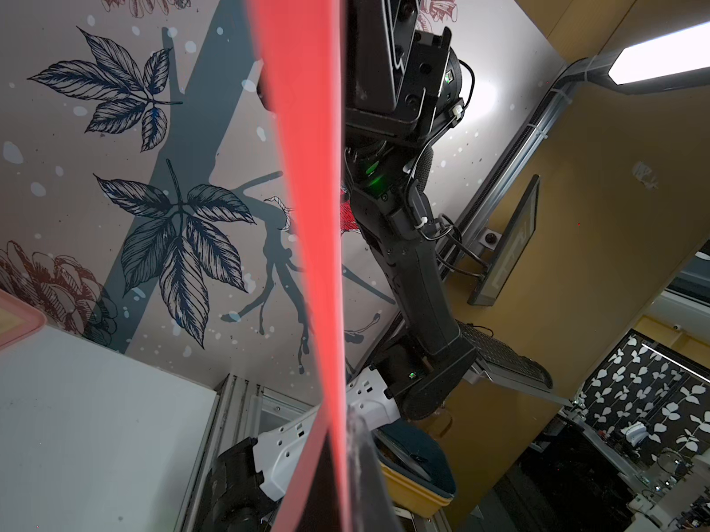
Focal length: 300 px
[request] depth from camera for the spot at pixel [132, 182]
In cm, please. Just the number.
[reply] 53.6
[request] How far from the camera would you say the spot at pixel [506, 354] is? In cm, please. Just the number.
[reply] 71.8
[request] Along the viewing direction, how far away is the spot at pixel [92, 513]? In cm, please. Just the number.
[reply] 37.0
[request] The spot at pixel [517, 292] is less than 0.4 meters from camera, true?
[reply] Nope
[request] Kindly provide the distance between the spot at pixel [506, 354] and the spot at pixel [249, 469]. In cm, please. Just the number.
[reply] 59.6
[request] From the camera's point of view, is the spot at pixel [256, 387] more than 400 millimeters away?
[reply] Yep
